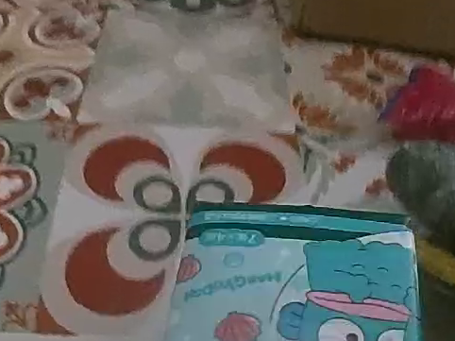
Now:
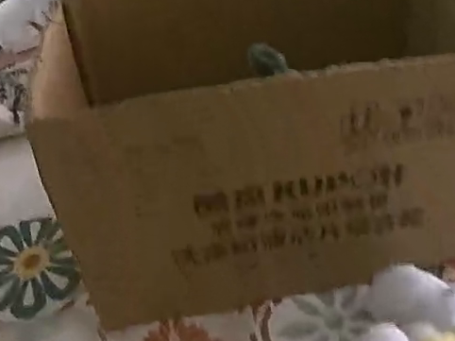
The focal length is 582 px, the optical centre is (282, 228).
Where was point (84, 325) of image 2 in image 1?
[264, 30]
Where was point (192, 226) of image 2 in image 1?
out of view
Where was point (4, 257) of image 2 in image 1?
out of view
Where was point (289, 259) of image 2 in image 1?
out of view
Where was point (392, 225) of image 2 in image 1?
out of view
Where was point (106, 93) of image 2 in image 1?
out of view
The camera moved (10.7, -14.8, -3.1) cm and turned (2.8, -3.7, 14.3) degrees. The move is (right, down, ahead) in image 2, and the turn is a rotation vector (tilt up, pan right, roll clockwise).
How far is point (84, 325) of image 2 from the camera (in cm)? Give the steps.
Same point in image 1: (264, 30)
Lens distortion: too large to triangulate
Depth by eye: about 33.7 cm
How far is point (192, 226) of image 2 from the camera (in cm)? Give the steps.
Same point in image 1: out of view, so can't triangulate
Depth by eye: about 28.3 cm
